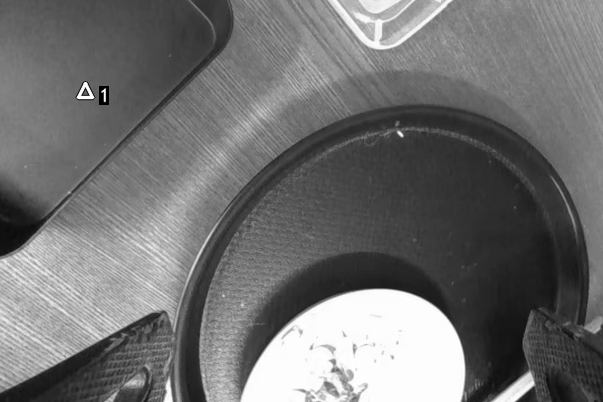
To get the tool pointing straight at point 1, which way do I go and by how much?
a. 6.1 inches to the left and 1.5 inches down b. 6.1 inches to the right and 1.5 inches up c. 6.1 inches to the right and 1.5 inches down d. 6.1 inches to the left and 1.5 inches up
d

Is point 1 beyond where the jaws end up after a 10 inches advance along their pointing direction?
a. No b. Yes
a

